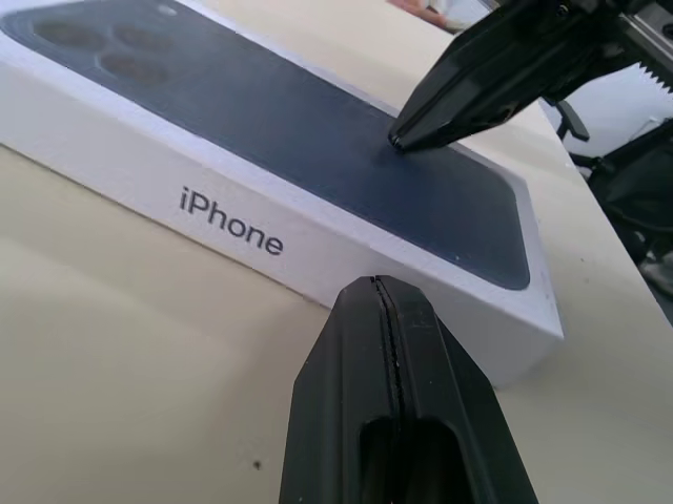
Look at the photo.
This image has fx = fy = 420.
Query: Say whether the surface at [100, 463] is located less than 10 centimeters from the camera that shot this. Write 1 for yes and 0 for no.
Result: 1
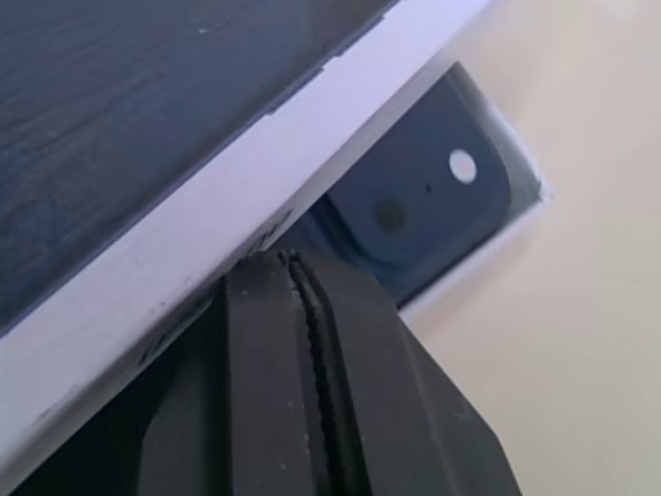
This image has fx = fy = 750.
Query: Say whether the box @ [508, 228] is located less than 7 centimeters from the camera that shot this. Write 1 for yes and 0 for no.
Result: 0
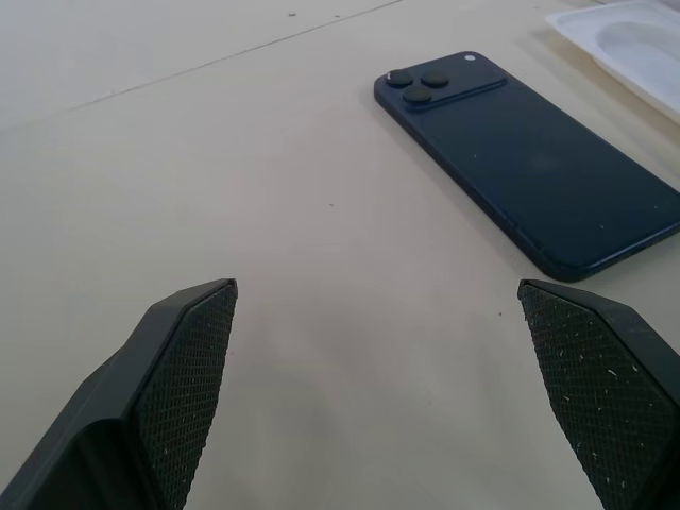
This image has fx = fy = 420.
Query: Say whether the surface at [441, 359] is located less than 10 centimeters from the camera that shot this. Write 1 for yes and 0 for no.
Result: 0
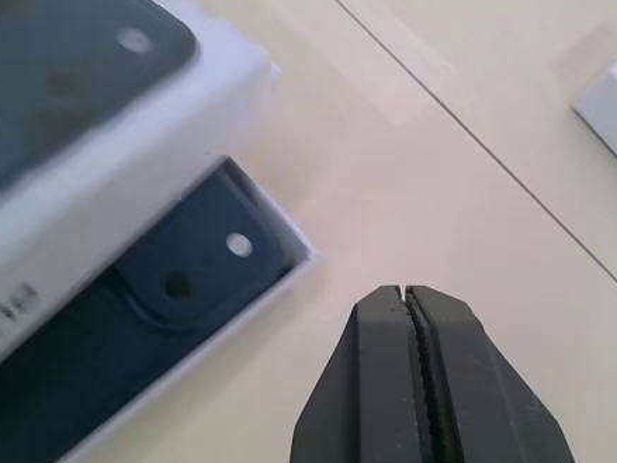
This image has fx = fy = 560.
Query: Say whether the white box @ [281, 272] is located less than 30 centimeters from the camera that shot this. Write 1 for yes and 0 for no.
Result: 1
